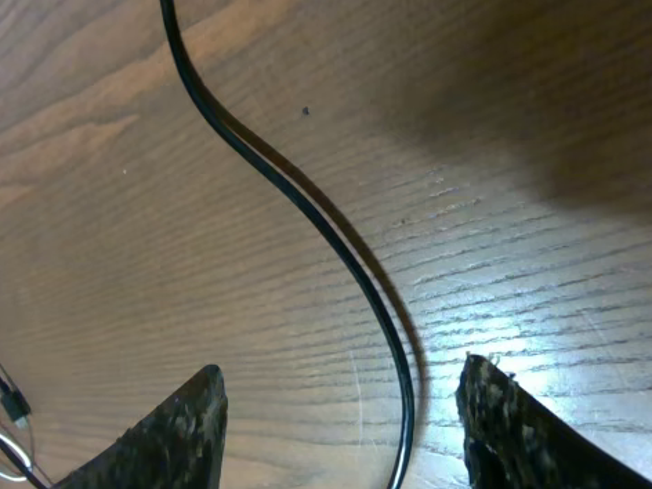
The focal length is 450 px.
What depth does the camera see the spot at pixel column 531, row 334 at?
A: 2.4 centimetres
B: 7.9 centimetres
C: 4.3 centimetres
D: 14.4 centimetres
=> D: 14.4 centimetres
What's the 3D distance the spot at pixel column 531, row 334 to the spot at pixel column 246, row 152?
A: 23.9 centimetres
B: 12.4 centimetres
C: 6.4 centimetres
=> B: 12.4 centimetres
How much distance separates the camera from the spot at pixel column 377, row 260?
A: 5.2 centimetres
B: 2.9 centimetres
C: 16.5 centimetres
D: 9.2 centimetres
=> C: 16.5 centimetres
